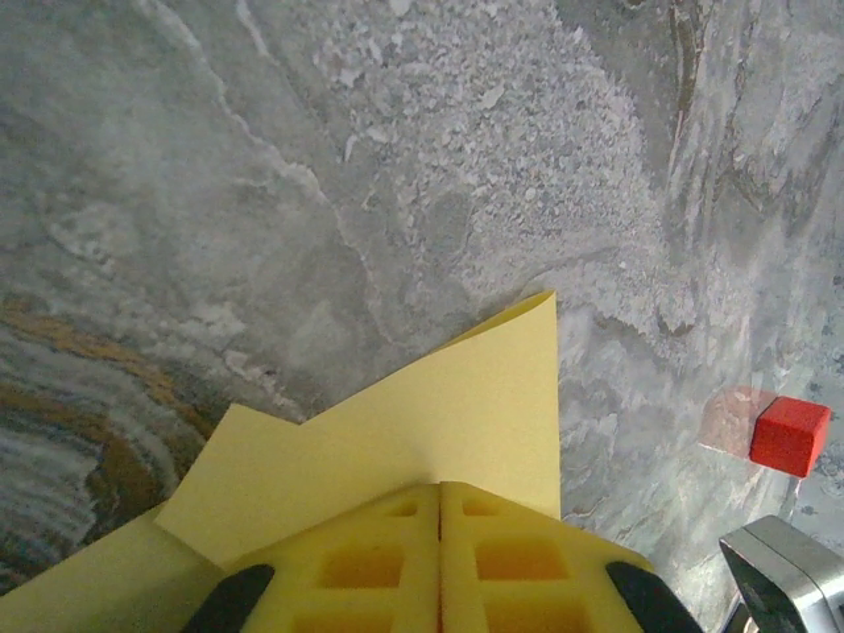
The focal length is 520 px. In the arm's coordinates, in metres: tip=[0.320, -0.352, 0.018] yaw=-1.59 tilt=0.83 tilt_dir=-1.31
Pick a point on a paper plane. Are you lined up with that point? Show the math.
Paper plane: at (435, 409)
Spot straight below the gripper: (423, 505)
Error right in the image ~ 0.001 m
Error up in the image ~ 0.019 m
Image right, in the arm's axes = (cos(yaw), sin(yaw)) = (cos(-1.59), sin(-1.59)) = (-0.019, -1.000)
Image up, in the arm's axes = (-sin(yaw), cos(yaw)) = (1.000, -0.019)
Move = error right * image right + error up * image up = 0.001 * (-0.019, -1.000) + 0.019 * (1.000, -0.019) = (0.019, -0.001) m
Target = tip + move = (0.320, -0.352) + (0.019, -0.001) = (0.339, -0.353) m
Distance to move = sqrt(0.019**2 + (-0.001)**2) = 0.019 m
Lined up (within 0.02 m)? 0.019 < 0.02, so yes
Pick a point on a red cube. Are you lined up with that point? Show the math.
Red cube: at (790, 435)
Spot straight below the gripper: (423, 505)
Error right in the image ~ 0.291 m
Error up in the image ~ -0.085 m (measured in the arm's xy plane; from this camera angle, the point appears above the landing spot)
Image right, in the arm's axes = (cos(yaw), sin(yaw)) = (cos(-1.59), sin(-1.59)) = (-0.019, -1.000)
Image up, in the arm's axes = (-sin(yaw), cos(yaw)) = (1.000, -0.019)
Move = error right * image right + error up * image up = 0.291 * (-0.019, -1.000) + (-0.085) * (1.000, -0.019) = (-0.091, -0.289) m
Target = tip + move = (0.320, -0.352) + (-0.091, -0.289) = (0.229, -0.641) m
Distance to move = sqrt((-0.091)**2 + (-0.289)**2) = 0.303 m
Lined up (within 0.02 m)? 0.303 >= 0.02, so no
